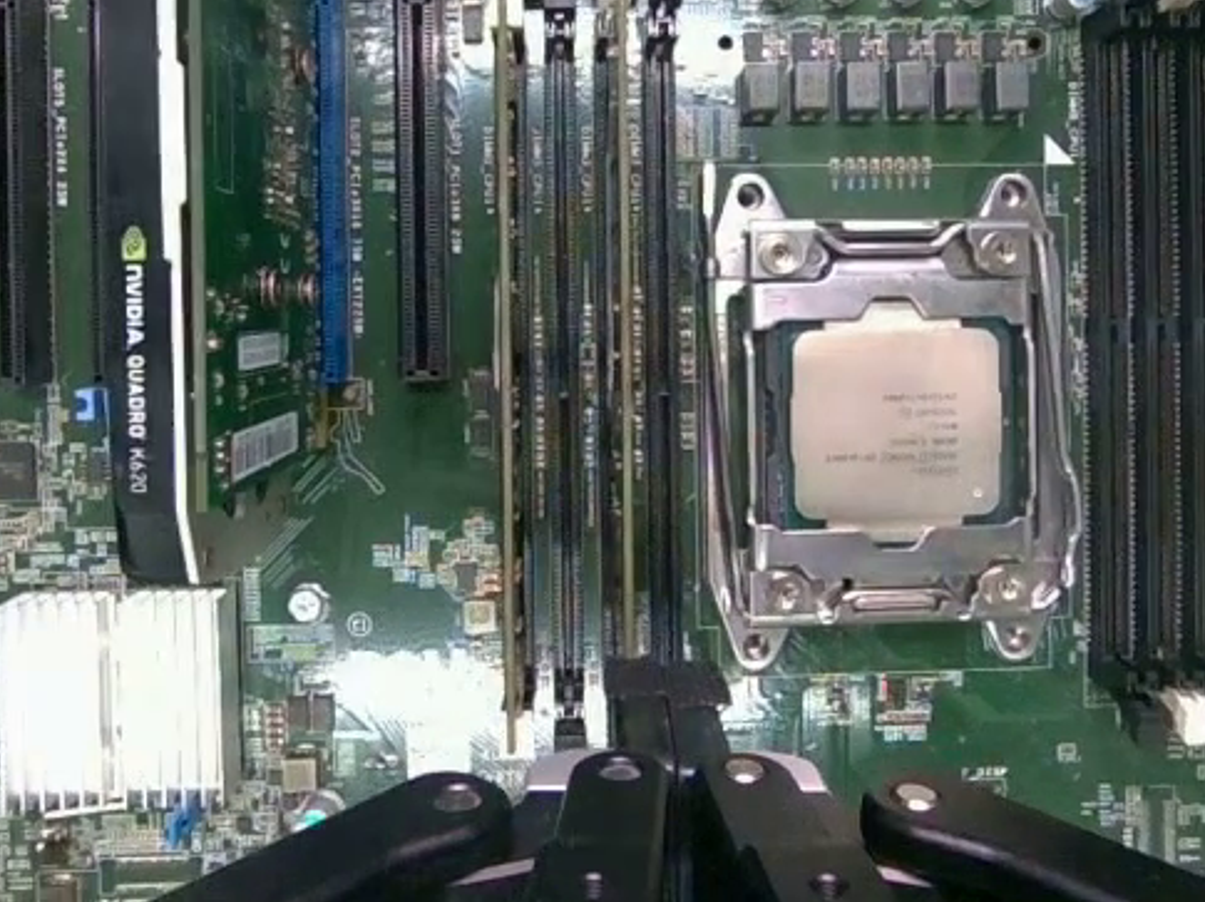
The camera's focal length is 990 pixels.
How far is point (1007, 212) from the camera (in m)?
0.207
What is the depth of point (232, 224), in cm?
14.4
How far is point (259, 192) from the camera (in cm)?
15.5
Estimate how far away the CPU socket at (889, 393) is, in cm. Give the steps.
Real size ≈ 8.3 cm
Opposite edges: (889, 222), (889, 622)
Apparent size = 622 − 222 = 400 px
Depth = focal length × real size / apparent size = 990 × 8.3 / 400 = 20.5 cm
